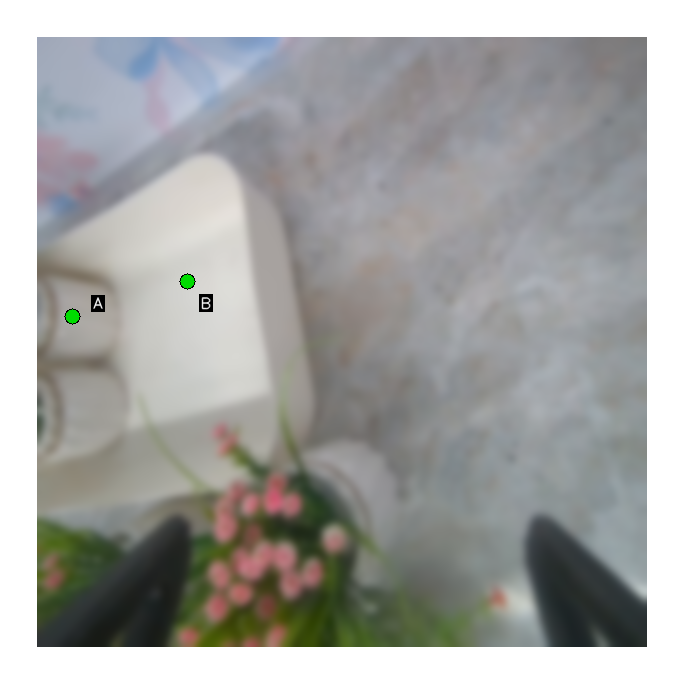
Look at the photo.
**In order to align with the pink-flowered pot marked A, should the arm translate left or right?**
To center on the pink-flowered pot marked A, the arm must translate left.

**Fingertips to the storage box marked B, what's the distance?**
Measured from the fingertips, the storage box marked B is 379 mm away.

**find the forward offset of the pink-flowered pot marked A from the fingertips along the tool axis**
Ignoring sideways offset, the pink-flowered pot marked A is ahead of the fingertips along the gripper's axis by 286 mm.

